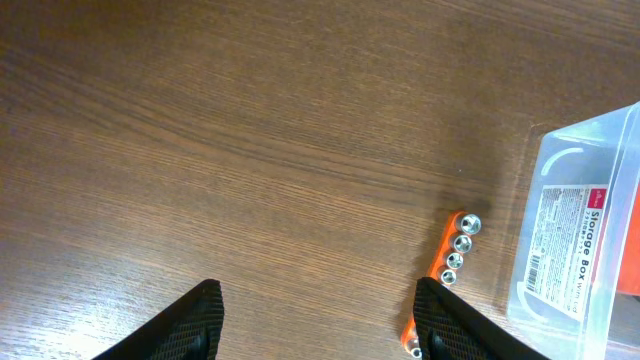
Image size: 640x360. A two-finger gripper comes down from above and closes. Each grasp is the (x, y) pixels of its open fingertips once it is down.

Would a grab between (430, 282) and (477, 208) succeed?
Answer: Yes

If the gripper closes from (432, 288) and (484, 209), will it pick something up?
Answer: Yes

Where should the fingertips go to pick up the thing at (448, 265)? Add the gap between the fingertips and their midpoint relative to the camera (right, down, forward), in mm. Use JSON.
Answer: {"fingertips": [[436, 292], [464, 196]], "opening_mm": 82, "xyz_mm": [106, 52, 264]}

